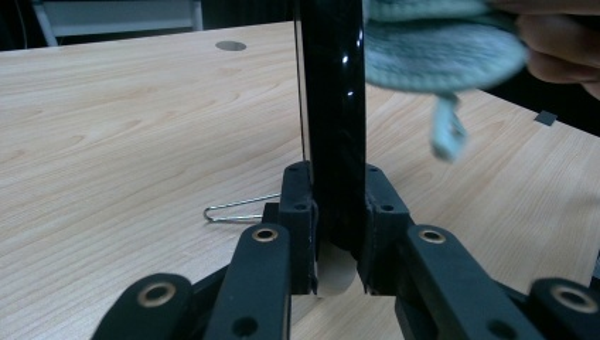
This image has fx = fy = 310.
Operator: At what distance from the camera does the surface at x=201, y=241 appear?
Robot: 20.5 cm.
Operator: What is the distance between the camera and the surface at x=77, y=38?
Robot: 163.0 cm.
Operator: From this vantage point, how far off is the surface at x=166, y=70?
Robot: 39.8 cm.
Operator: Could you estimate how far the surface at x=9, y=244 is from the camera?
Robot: 18.5 cm.
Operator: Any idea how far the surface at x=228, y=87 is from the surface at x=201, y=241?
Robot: 23.5 cm.
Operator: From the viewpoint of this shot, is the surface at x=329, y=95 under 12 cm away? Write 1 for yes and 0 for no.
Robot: 1
